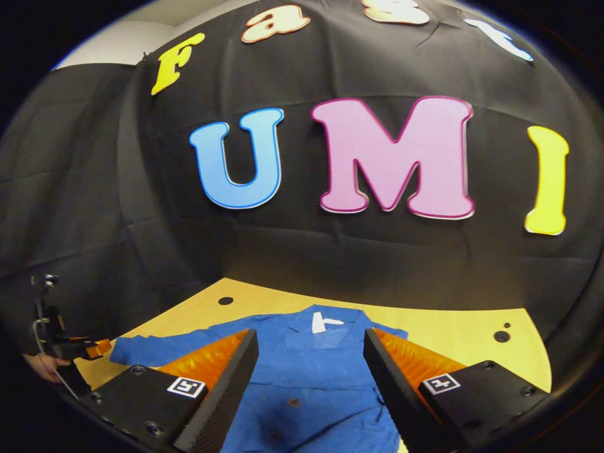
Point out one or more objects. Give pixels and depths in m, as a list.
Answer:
- wooden table (451, 331): 0.432 m
- blue button-up garment (309, 384): 0.325 m

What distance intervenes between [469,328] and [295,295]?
581 mm

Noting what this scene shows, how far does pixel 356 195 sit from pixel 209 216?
0.508m

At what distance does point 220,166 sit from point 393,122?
19.66 inches

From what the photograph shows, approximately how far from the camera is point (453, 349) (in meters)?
0.364

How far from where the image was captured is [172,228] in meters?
0.848

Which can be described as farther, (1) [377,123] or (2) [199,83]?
(2) [199,83]

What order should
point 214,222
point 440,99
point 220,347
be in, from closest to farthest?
point 220,347 → point 440,99 → point 214,222

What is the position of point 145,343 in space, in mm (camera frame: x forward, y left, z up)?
(410, 437, -359)

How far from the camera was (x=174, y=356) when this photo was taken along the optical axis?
38.9cm

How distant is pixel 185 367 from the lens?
0.079 metres

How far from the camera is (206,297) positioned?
27.91 inches

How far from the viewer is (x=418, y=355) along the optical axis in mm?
89

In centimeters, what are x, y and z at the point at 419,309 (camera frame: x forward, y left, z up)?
(56.4, -36.2, -28.5)

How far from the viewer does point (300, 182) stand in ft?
1.834

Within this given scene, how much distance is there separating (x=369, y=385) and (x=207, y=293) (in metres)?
0.653

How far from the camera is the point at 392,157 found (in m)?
0.441

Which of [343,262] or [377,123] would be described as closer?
[377,123]
